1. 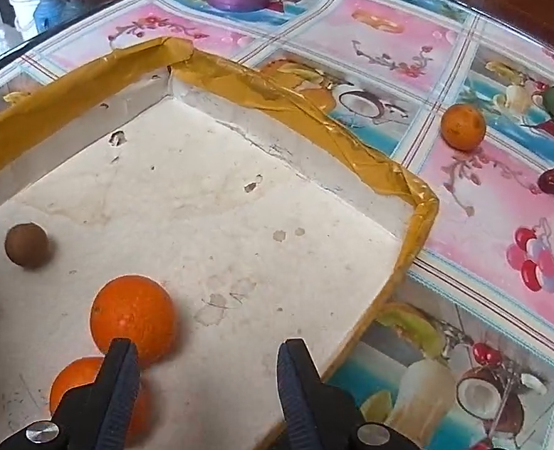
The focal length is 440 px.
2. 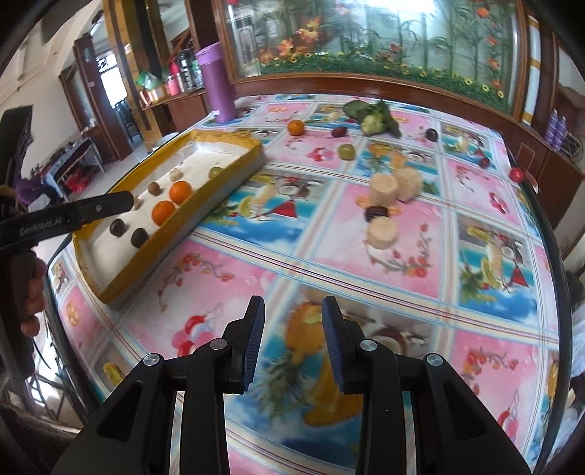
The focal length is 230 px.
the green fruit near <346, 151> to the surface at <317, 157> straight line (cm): 4.6
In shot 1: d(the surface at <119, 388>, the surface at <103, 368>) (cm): 0.8
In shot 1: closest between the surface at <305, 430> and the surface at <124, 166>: surface at <305, 430>
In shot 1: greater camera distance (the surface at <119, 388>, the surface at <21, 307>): surface at <21, 307>
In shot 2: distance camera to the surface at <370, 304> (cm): 17.0
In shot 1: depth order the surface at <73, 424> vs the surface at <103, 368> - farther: surface at <103, 368>
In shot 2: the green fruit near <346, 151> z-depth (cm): 29.4
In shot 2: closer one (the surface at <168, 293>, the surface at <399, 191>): surface at <168, 293>
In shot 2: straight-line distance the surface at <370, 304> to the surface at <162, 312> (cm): 19.0
